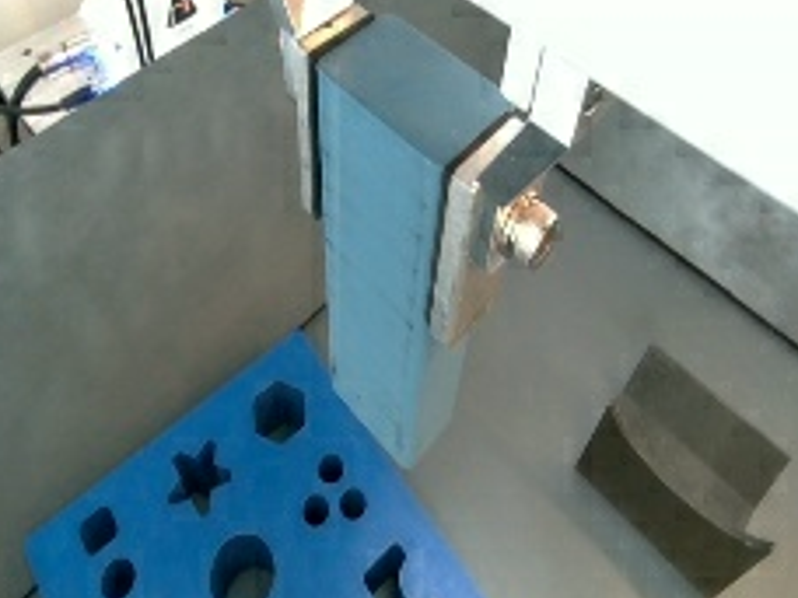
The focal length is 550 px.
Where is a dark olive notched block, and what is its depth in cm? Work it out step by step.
Pixel: (691, 466)
Edge pixels: (633, 524), (739, 418)
Apparent size = √((739 - 633)² + (524 - 418)²) = 150 px
True size ≈ 11.4 cm
Depth = focal length · true size / apparent size = 550 · 11.4 / 150 = 41.8 cm
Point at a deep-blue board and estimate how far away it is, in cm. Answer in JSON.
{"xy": [253, 571], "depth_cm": 41.1}
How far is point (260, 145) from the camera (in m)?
0.484
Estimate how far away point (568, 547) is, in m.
0.427
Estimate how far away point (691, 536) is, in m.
0.394
